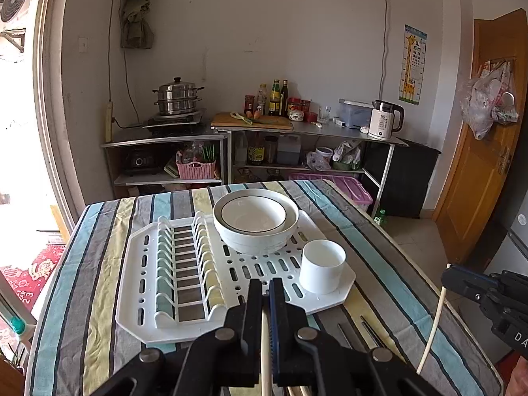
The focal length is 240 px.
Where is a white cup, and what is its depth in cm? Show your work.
Pixel: (323, 256)
Endpoints: (314, 293), (327, 240)
Size in the image = sqrt((327 - 314)^2 + (293 - 240)^2) = 55 px
Real size ≈ 8.9 cm
Depth = focal length * real size / size in the image = 240 * 8.9 / 55 = 38.8 cm
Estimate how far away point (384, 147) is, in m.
1.50
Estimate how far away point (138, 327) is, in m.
0.29
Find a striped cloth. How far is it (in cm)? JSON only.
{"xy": [80, 345], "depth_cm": 25.2}
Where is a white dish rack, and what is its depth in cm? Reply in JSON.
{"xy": [181, 278], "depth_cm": 38.6}
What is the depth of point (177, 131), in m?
1.18
